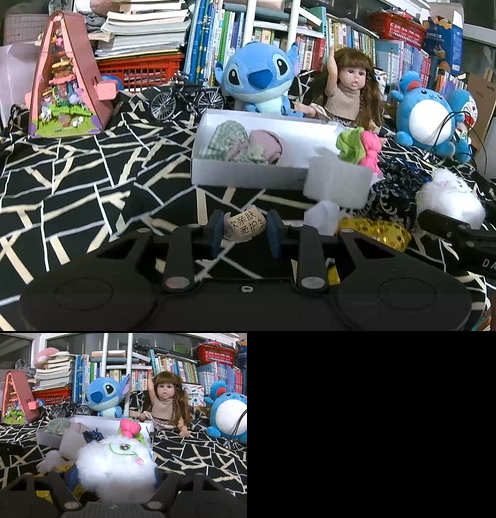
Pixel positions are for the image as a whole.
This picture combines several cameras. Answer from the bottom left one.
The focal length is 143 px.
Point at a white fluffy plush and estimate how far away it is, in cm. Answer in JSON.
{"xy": [115, 459], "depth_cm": 11.8}
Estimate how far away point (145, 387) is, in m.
0.599
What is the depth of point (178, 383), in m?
0.447
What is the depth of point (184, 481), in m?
0.077
